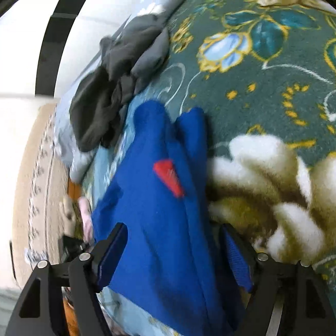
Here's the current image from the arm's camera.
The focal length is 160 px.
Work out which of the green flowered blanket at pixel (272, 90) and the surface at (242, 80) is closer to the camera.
The green flowered blanket at pixel (272, 90)
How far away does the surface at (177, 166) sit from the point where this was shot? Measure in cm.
Around 10.2 centimetres
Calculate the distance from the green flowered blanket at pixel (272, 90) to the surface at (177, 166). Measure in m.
Around 0.089 metres
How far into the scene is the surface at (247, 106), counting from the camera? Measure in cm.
Around 10.4 centimetres
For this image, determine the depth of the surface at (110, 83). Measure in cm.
Around 37.6 centimetres
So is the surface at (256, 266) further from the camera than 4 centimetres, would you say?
Yep
